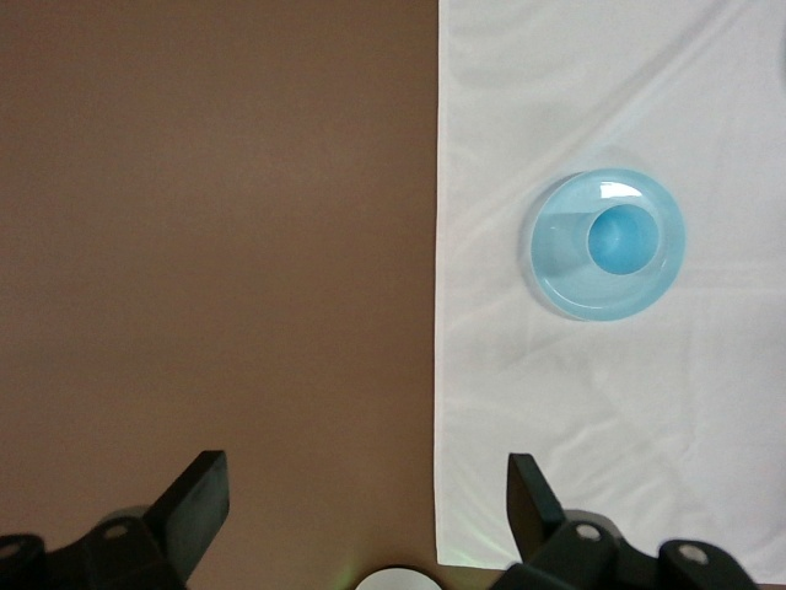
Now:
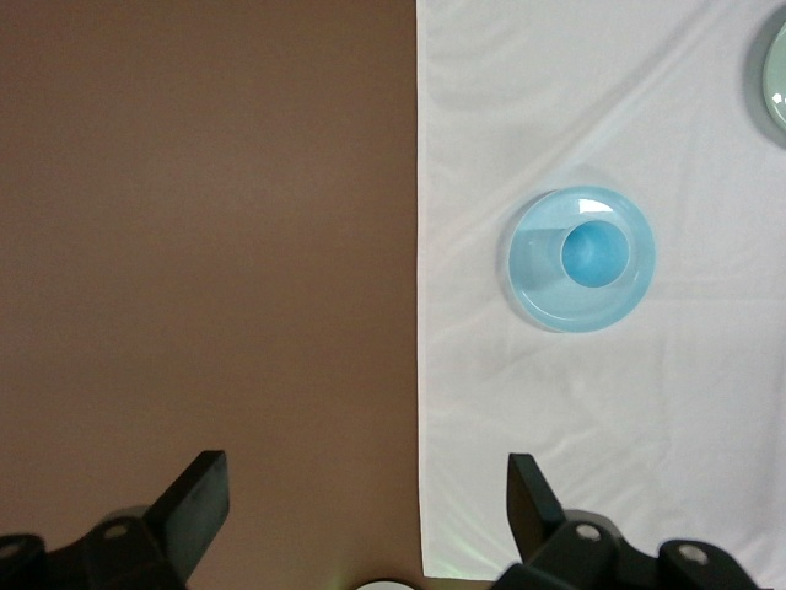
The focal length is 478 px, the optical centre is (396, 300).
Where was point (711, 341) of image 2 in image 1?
[741, 331]
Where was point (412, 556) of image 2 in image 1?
[426, 543]
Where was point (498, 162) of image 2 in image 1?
[521, 143]
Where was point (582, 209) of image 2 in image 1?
[610, 193]
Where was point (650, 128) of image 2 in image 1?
[684, 107]
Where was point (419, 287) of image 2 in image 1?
[437, 272]
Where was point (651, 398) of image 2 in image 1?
[675, 390]
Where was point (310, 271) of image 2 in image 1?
[325, 254]
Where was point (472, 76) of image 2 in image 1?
[496, 52]
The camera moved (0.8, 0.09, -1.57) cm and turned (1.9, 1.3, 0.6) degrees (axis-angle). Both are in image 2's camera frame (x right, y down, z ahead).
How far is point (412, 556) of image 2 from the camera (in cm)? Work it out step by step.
In image 1: (426, 543)
Lens distortion: small
Without the rotation = (426, 543) rotated by (-1.9, -1.3, -0.6) degrees = (418, 563)
Shift in y = 563 − 556 = 7 px, too small to triangulate
Estimated depth ≈ 67.8 cm
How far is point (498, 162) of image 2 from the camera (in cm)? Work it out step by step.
In image 1: (521, 143)
Lens distortion: small
Without the rotation = (521, 143) rotated by (-1.9, -1.3, -0.6) degrees = (507, 160)
Shift in x = 507 − 498 = 9 px, too small to triangulate
Estimated depth ≈ 58.9 cm
